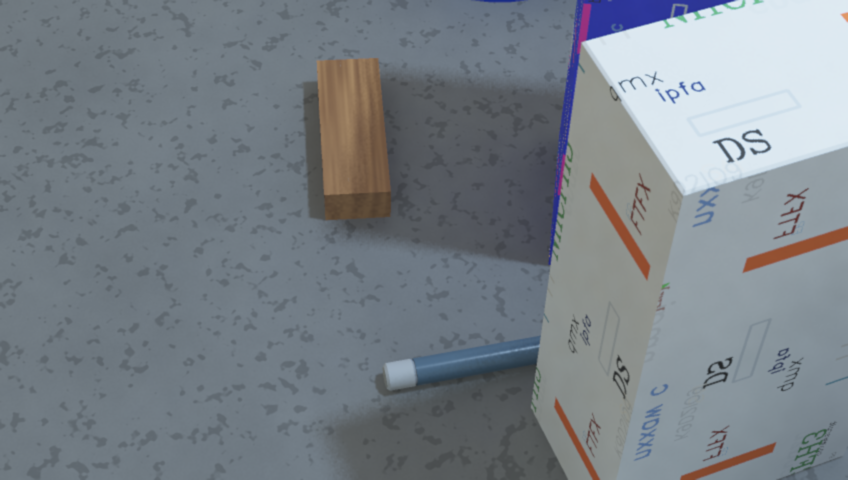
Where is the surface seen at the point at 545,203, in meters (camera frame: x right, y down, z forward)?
(0.049, -0.015, 0.603)

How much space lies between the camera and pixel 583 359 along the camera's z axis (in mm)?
471

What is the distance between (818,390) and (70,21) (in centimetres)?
37.0

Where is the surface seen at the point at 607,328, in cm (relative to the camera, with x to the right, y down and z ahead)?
(5.5, 2.6, 44.3)

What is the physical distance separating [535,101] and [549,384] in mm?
168

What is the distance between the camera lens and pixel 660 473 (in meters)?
0.483

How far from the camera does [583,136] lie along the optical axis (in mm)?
418

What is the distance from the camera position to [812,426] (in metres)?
0.501

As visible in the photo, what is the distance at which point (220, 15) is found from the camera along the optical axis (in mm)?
670

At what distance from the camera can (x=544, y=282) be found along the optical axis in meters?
0.578

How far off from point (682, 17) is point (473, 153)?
0.221 meters

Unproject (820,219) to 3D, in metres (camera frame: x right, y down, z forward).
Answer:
(0.107, -0.006, 0.401)

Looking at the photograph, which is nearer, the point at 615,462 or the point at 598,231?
the point at 598,231

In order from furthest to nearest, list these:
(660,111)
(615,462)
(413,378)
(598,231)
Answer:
(413,378) > (615,462) > (598,231) > (660,111)

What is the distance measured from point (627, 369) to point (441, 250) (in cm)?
16.3

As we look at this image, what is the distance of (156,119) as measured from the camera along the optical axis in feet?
2.063

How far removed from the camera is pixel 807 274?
421 millimetres

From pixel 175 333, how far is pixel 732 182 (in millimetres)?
258

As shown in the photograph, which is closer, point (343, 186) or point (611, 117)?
point (611, 117)

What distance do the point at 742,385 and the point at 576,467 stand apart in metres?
0.076

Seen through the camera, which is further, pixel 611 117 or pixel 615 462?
pixel 615 462

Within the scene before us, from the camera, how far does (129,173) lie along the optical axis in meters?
0.609

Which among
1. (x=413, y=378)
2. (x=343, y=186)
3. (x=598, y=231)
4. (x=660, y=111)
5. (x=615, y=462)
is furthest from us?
(x=343, y=186)
